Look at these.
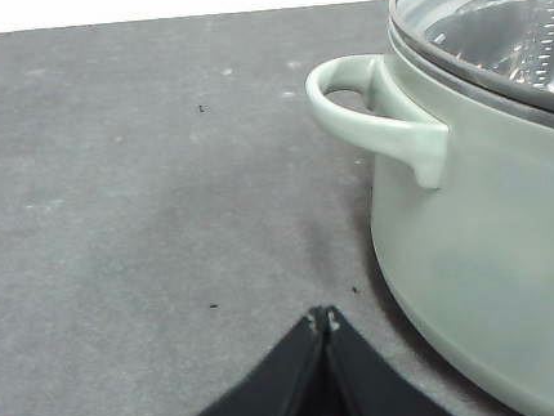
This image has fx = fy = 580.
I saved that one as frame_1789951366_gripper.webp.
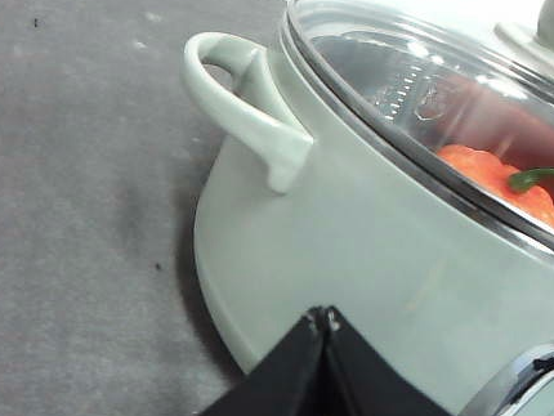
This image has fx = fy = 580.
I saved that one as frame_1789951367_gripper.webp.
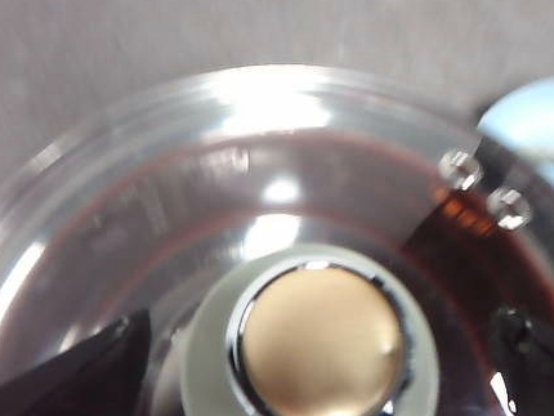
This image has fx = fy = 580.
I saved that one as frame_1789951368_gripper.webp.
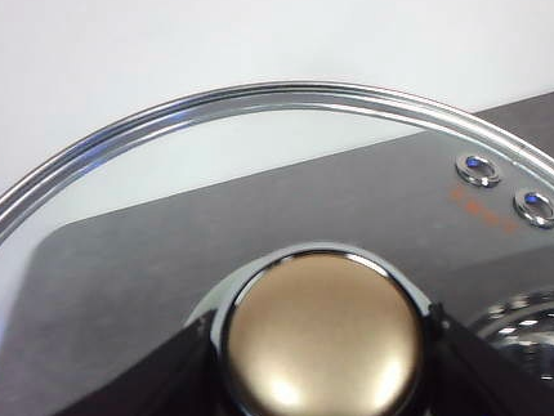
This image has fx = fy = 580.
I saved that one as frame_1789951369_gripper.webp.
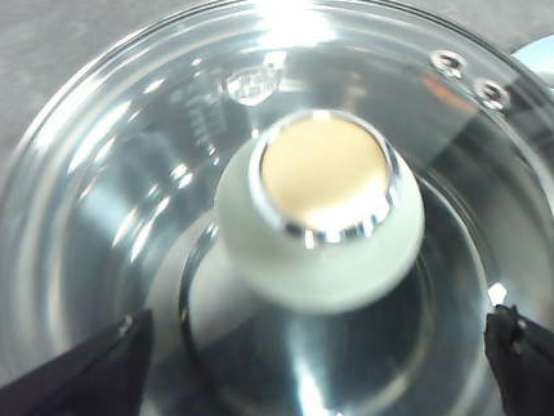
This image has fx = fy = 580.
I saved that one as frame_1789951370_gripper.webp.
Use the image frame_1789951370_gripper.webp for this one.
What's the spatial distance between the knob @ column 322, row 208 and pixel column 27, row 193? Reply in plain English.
It's about 0.131 metres.
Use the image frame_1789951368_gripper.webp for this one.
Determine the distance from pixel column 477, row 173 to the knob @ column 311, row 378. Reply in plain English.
Around 0.128 metres.
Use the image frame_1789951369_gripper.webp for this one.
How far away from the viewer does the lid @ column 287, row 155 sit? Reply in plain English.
It's 0.866 metres away.
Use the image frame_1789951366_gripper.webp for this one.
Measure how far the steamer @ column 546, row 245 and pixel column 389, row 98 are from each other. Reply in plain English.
Approximately 0.082 metres.
